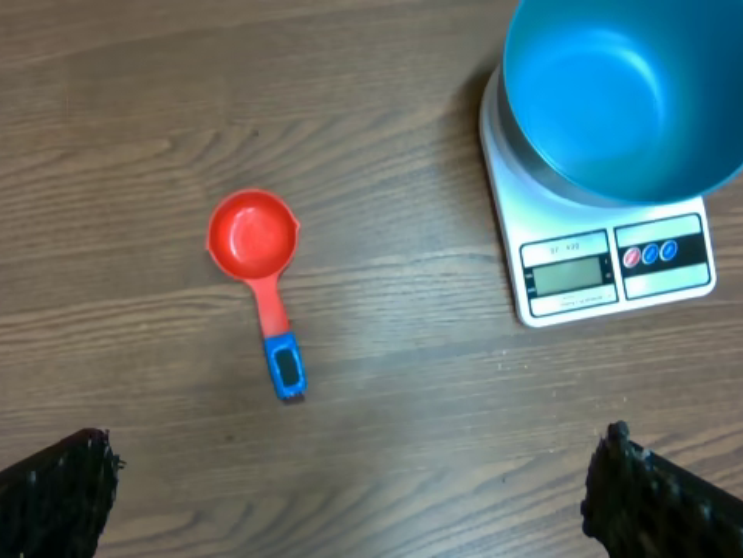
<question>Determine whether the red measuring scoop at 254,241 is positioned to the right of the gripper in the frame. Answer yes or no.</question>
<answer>no</answer>
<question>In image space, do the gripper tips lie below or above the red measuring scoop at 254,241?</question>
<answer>below</answer>
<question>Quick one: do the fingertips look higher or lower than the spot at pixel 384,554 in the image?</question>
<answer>higher</answer>
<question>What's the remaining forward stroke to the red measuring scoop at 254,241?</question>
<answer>~28.5 centimeters</answer>
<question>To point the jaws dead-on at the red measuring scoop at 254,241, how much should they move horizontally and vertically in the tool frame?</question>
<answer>7.9 centimeters to the left, then 7.0 centimeters down</answer>
